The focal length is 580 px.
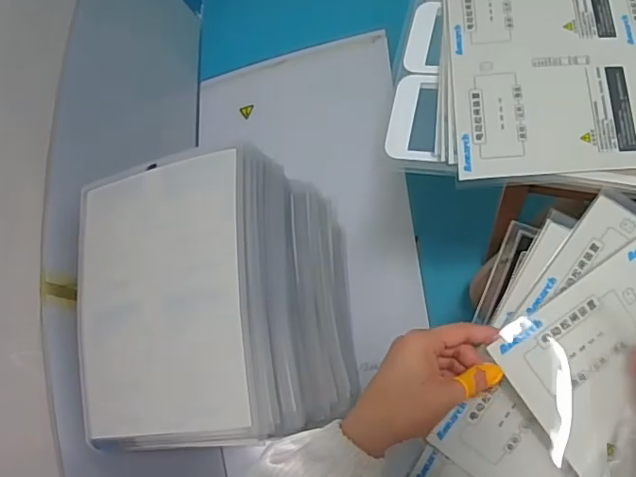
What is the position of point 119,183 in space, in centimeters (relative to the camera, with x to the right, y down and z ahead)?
(-32.2, -9.1, 88.6)

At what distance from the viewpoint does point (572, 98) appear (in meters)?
0.53

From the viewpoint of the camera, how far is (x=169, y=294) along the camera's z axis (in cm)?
81.6

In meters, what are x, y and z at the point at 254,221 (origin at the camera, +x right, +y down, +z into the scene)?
(-0.091, -0.025, 0.816)

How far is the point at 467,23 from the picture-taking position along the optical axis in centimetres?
59.2

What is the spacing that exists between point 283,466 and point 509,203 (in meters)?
0.53

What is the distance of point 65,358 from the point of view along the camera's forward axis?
840 millimetres

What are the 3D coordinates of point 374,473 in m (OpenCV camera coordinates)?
(0.035, 0.168, 0.394)

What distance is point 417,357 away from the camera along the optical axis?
416 mm

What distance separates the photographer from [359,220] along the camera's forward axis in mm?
1248

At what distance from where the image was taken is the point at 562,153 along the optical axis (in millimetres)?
517

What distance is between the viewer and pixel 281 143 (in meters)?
1.35

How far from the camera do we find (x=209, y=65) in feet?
5.16
